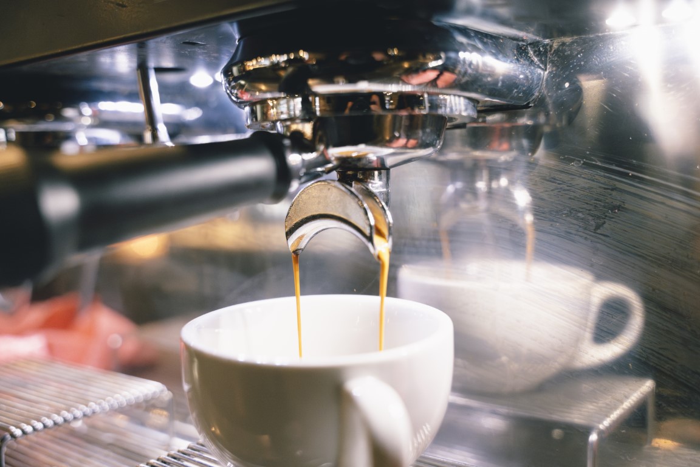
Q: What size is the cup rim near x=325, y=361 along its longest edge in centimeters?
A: 9.0
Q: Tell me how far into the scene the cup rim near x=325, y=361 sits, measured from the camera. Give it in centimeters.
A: 32.0
